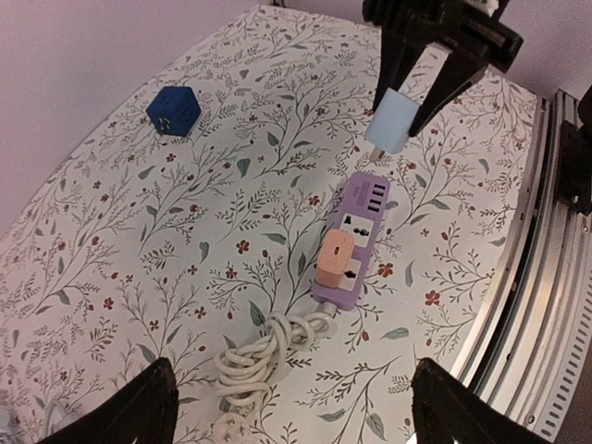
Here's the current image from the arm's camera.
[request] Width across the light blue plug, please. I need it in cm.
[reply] 2.7 centimeters.
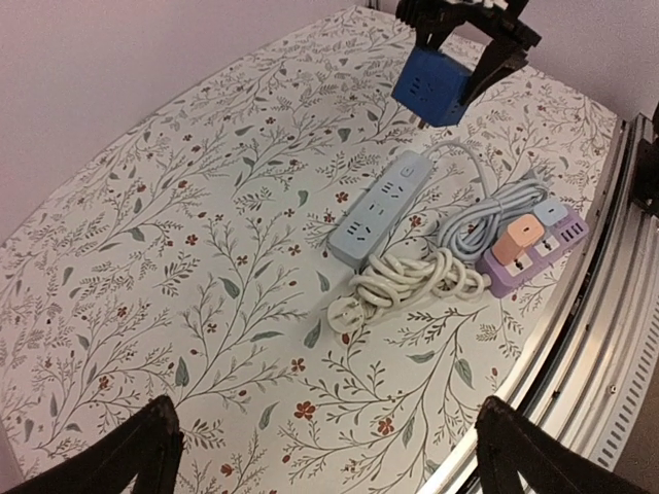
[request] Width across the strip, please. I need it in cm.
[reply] 5.0 centimeters.
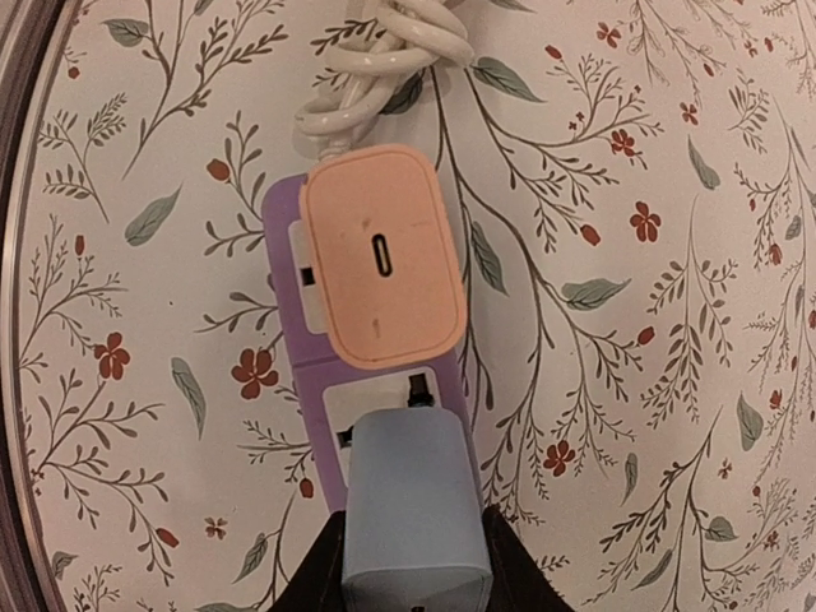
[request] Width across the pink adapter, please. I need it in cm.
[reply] 2.7 centimeters.
